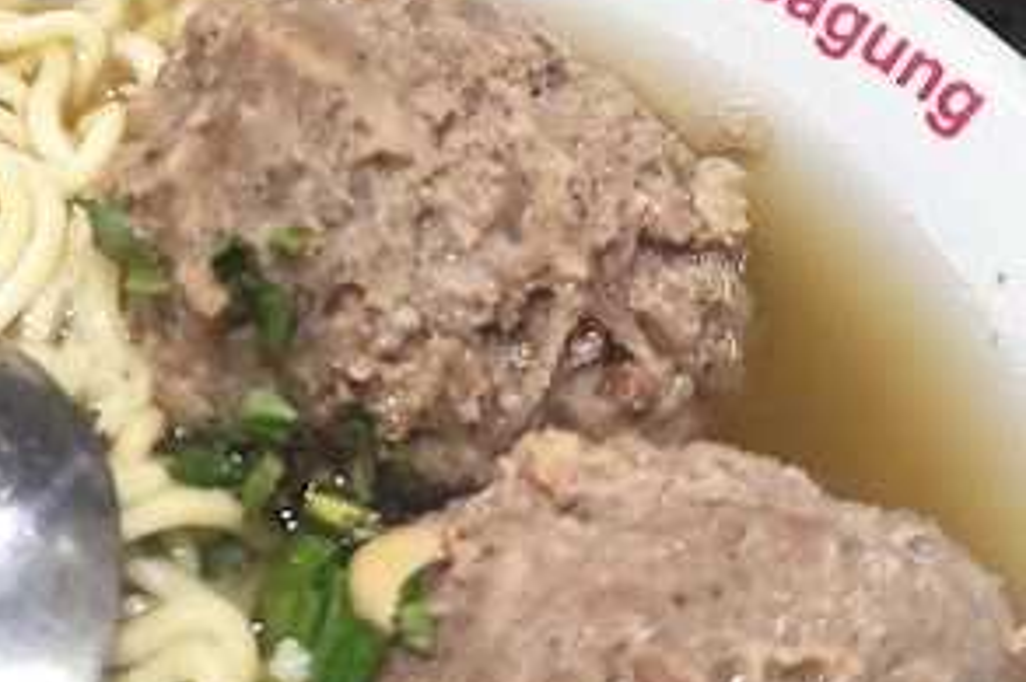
How long is the boiled meat chunk at (428,208), as best you can tell, in meters? Digits only.
=> 0.066
